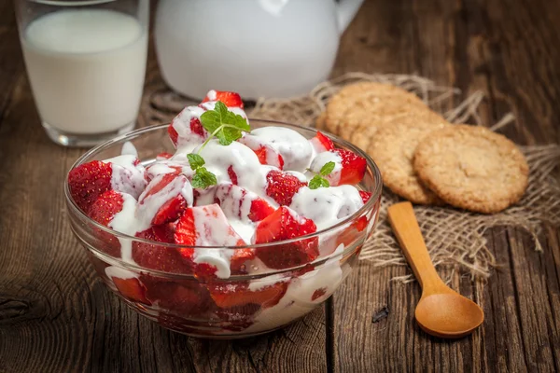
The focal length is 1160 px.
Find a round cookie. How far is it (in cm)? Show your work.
Position in the image: (472, 168)
Opposite edges: (415, 151), (526, 185)
Size in pixels = √((526 − 415)² + (185 − 151)²) = 116 px
Physical size ≈ 7.5 cm
Depth = focal length × physical size ÷ size in pixels = 1160 × 7.5 ÷ 116 = 75.0 cm
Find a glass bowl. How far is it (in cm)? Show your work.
Position in the image: (238, 290)
Opposite edges: (87, 251), (353, 265)
Size in pixels = √((353 − 87)² + (265 − 251)²) = 266 px
Physical size ≈ 13.1 cm
Depth = focal length × physical size ÷ size in pixels = 1160 × 13.1 ÷ 266 = 57.1 cm
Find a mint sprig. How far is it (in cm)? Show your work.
Position in the image: (219, 131)
Opposite edges: (193, 186), (229, 110)
Size in pixels = √((229 − 193)² + (186 − 110)²) = 84 px
Physical size ≈ 4.4 cm
Depth = focal length × physical size ÷ size in pixels = 1160 × 4.4 ÷ 84 = 60.8 cm
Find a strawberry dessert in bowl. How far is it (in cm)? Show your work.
Position in the image: (224, 219)
Opposite edges: (70, 219), (375, 216)
Size in pixels = √((375 − 70)² + (219 − 216)²) = 305 px
Physical size ≈ 15.2 cm
Depth = focal length × physical size ÷ size in pixels = 1160 × 15.2 ÷ 305 = 57.8 cm
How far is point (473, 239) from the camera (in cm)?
71.6
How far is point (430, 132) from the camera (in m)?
0.79
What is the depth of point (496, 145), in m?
0.79
